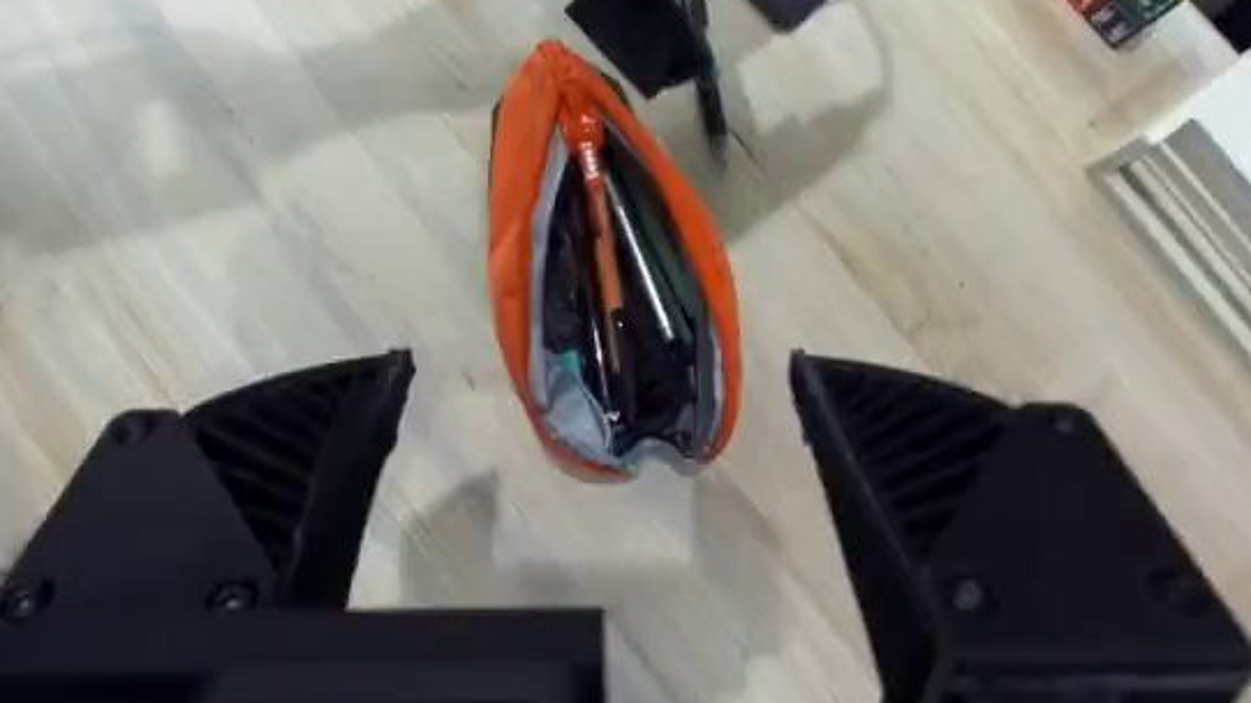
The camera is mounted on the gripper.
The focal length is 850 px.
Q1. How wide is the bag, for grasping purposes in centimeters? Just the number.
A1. 11.3

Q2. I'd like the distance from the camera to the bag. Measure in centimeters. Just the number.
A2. 43.9

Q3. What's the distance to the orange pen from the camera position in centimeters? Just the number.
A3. 40.9

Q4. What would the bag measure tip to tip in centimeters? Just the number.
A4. 20.2

